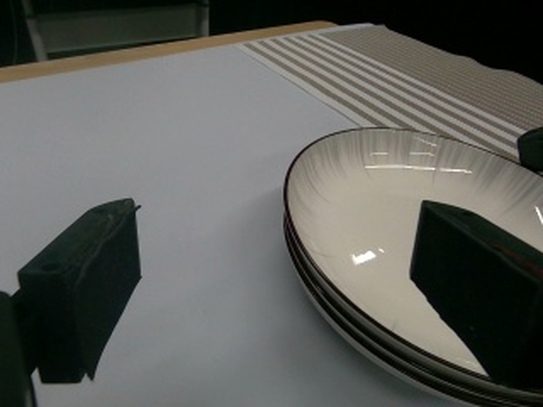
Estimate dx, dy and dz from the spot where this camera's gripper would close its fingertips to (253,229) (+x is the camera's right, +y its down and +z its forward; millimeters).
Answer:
(-12, 10, 133)

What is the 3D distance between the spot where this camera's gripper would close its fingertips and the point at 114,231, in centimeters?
4.9

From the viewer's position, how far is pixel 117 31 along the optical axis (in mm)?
1552

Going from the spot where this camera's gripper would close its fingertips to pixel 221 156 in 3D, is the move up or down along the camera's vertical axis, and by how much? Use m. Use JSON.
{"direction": "up", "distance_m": 0.046}

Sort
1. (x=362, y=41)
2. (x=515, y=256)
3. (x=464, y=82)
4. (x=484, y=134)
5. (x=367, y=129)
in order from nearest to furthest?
(x=515, y=256)
(x=367, y=129)
(x=484, y=134)
(x=464, y=82)
(x=362, y=41)

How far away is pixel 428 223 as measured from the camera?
9.5 centimetres

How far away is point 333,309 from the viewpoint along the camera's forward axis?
0.162 metres

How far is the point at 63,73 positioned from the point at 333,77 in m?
0.312

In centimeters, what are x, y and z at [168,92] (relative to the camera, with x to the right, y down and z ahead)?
(-10.9, -11.7, 38.1)

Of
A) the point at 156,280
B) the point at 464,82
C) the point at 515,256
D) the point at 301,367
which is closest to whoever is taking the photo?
the point at 515,256

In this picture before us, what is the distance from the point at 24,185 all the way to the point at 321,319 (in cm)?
22.2

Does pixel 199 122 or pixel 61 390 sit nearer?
pixel 61 390

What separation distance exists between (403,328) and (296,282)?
0.061 m

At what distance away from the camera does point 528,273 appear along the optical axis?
0.222 feet

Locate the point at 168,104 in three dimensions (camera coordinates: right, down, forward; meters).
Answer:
(-0.104, -0.100, 0.362)

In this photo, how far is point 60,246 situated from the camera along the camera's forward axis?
69 millimetres

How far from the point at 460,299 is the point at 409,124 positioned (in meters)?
0.328

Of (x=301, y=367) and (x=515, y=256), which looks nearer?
(x=515, y=256)

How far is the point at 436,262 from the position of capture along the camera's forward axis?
0.304ft

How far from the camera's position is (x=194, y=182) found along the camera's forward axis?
0.903 ft

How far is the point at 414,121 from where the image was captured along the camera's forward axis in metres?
0.389

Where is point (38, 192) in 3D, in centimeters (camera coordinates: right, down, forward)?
(-16.4, -0.8, 24.4)

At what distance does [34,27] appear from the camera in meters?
1.339

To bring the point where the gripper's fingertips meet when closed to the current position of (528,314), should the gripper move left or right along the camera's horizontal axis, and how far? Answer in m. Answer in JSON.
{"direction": "right", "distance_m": 0.045}

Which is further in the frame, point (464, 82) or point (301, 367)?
point (464, 82)

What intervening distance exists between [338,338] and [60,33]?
1706 mm

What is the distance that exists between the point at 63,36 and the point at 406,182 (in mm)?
1650
